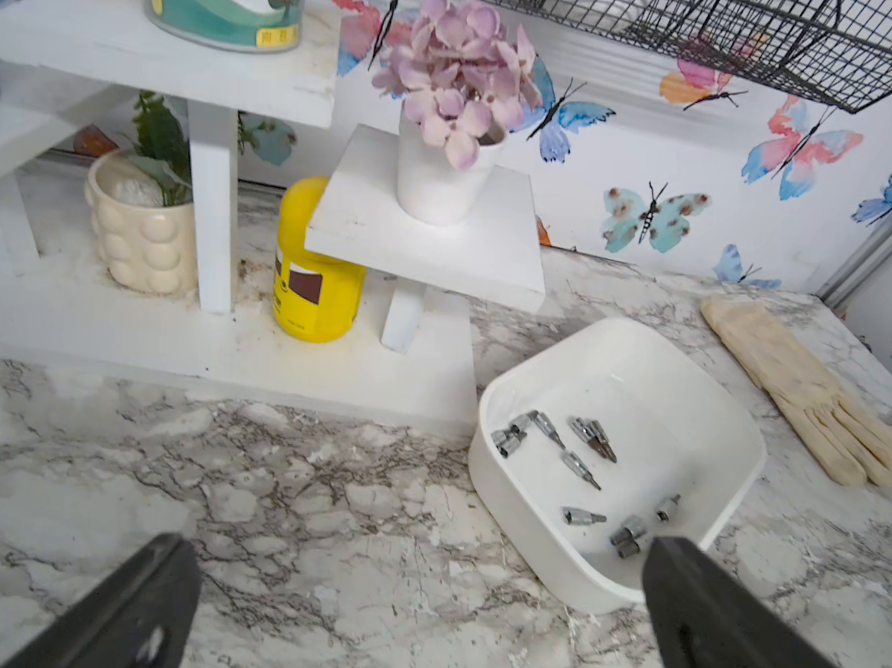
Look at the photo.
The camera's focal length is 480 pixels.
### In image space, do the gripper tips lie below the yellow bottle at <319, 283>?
yes

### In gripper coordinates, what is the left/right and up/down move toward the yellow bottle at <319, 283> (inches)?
2.9 in left / 2.9 in down

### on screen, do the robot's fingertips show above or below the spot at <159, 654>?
above

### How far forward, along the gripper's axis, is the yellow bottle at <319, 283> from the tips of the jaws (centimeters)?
~26.3 cm

